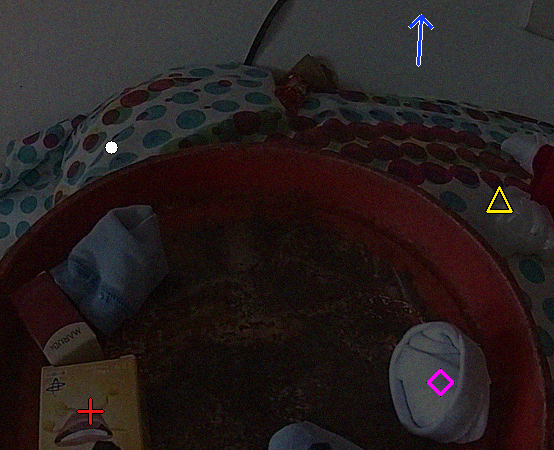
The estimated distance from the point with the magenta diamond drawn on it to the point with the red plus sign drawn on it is 0.165 m.
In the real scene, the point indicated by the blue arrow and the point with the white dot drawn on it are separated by 0.337 m, point to point.
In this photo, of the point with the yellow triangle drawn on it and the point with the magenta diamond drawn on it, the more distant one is the point with the yellow triangle drawn on it.
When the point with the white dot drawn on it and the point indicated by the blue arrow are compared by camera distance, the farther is the point indicated by the blue arrow.
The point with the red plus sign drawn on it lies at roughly 0.180 m from the camera.
